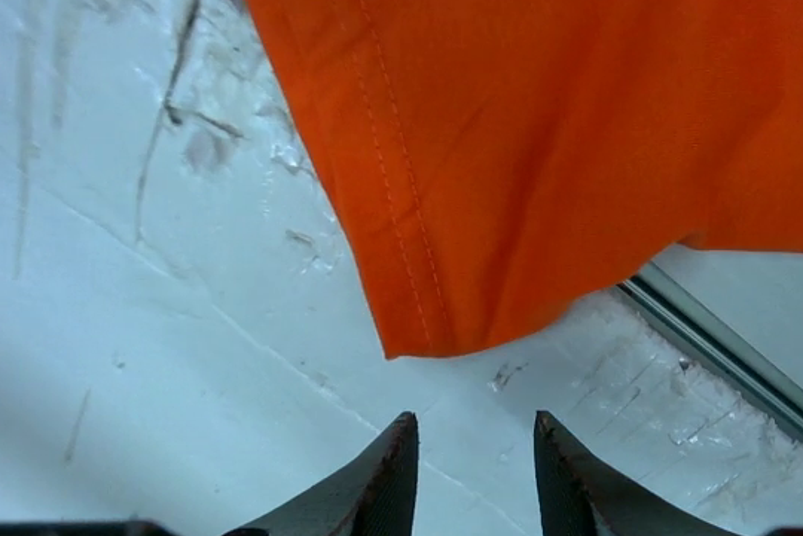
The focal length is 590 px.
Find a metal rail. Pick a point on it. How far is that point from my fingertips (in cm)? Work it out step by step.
Where the fingertips would meet: at (477, 415), depth: about 14.9 cm
Metal rail: at (769, 396), depth: about 16.0 cm
Forward = object depth - fingertip depth = 16.0 - 14.9 = 1.1 cm
Right of the fingertips: about 8.0 cm
Down from the fingertips: about -0.4 cm
Distance = sqrt(forward^2 + right^2 + down^2) = sqrt(1.1^2 + 8.0^2 + (-0.4)^2) = 8.1 cm
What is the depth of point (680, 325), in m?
0.156
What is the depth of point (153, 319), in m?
0.205
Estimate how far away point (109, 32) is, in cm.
15.2
